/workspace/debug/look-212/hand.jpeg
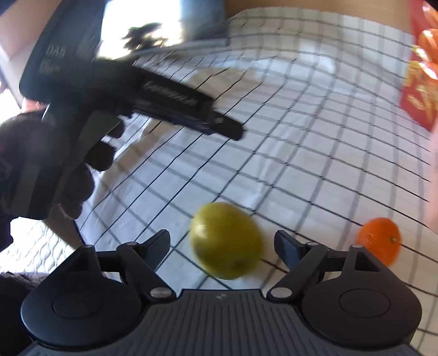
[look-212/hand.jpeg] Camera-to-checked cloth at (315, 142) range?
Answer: Around 26 cm.
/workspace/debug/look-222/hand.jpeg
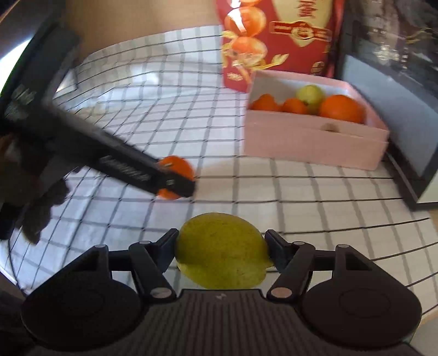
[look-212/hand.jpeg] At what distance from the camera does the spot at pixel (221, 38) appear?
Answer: Around 35 cm.
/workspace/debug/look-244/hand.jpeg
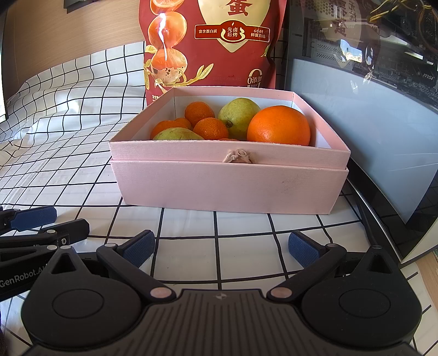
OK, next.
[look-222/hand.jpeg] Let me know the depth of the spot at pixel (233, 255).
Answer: Around 10 cm.
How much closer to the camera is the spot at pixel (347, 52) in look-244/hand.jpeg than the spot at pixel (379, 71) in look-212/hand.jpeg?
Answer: 7 cm.
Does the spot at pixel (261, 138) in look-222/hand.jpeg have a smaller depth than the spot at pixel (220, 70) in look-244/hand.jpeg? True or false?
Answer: True.
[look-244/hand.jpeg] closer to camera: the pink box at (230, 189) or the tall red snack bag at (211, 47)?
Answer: The pink box.
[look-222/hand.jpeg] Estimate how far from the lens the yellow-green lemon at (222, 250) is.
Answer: Around 10 cm.
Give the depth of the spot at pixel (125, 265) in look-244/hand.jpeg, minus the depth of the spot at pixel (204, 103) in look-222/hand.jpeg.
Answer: -34 cm.
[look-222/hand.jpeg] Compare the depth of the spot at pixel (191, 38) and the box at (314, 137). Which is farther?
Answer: The spot at pixel (191, 38).
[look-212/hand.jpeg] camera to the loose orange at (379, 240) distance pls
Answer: Around 12 cm.
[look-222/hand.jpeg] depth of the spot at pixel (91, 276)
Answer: Around 6 cm.
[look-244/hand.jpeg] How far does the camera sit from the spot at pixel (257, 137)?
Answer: Around 21 cm.
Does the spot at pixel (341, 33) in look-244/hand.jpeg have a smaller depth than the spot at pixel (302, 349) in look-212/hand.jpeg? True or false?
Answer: False.
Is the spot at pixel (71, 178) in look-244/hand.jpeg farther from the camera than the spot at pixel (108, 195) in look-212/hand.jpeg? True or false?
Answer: False.
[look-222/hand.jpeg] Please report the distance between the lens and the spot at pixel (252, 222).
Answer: Around 20 cm.
